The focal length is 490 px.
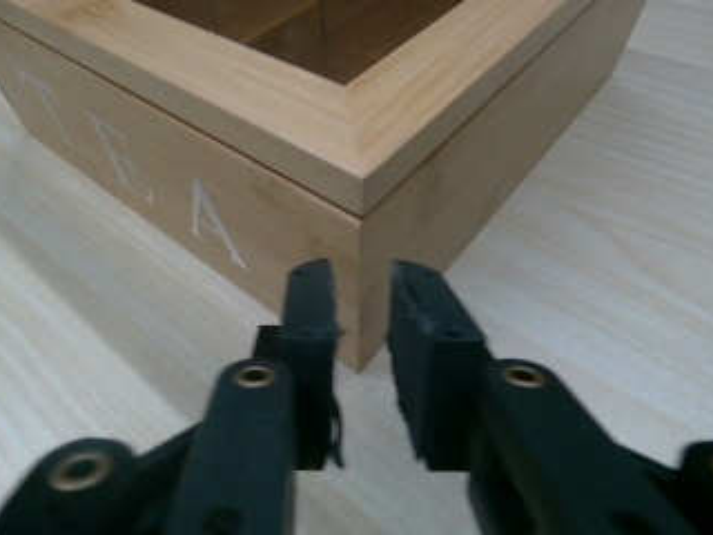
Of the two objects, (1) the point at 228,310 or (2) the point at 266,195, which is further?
(1) the point at 228,310

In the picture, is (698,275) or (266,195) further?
(698,275)

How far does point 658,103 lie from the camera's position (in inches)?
10.41

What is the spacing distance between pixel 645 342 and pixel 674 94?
16.5 centimetres

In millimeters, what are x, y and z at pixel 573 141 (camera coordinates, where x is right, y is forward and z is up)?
(106, 246, 62)

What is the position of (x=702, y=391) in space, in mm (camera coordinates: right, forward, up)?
(112, 166, -40)

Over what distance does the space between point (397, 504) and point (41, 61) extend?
19.7 centimetres

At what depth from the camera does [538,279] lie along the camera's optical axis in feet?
0.63

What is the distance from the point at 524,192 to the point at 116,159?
0.572 feet

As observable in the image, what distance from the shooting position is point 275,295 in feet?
0.56

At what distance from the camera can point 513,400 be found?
0.219 ft

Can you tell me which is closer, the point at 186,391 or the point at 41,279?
the point at 186,391

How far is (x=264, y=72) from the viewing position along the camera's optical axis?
0.12 metres

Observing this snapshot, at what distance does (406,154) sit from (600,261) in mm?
125

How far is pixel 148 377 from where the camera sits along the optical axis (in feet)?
0.54

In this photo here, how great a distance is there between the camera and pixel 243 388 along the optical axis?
0.07 m

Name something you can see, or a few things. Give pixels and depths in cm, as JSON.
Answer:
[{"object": "box", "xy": [181, 168], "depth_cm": 15.1}]

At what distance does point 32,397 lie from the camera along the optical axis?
159 mm
